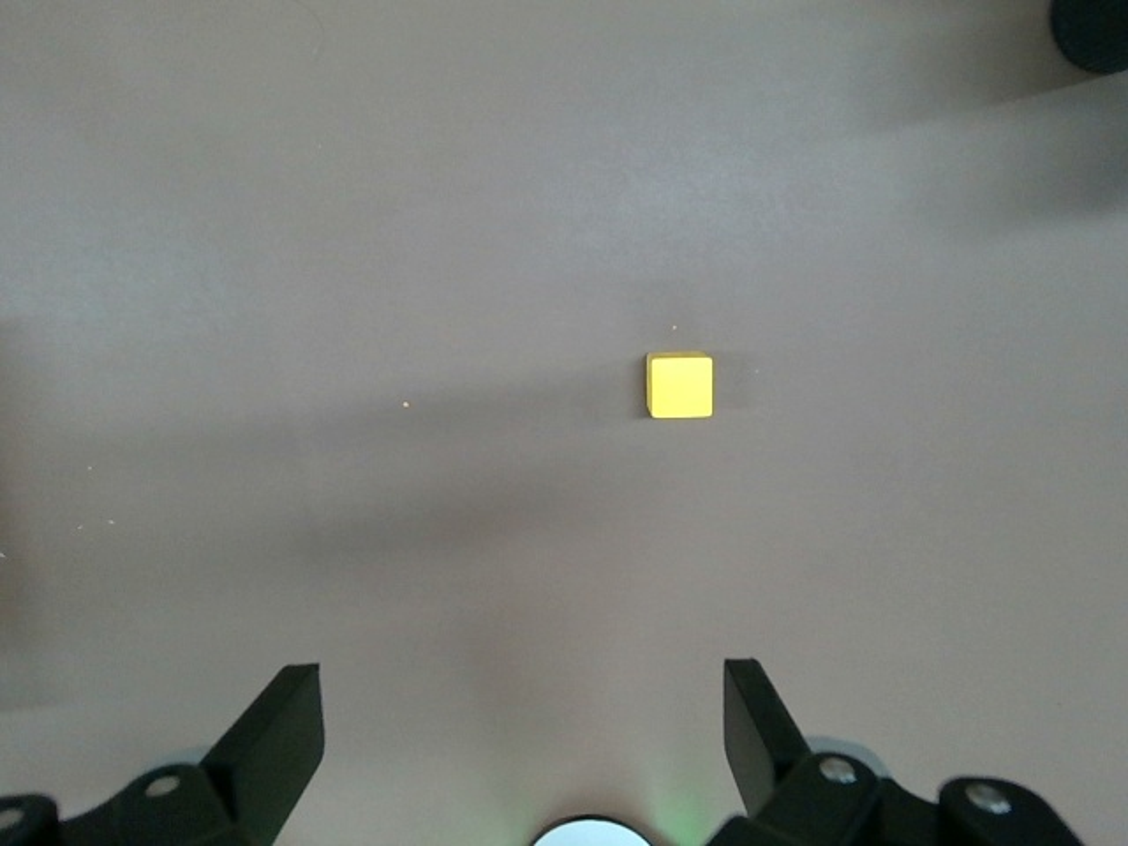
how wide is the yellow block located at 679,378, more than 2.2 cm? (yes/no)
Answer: yes
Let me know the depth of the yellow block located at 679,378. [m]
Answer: 0.548 m
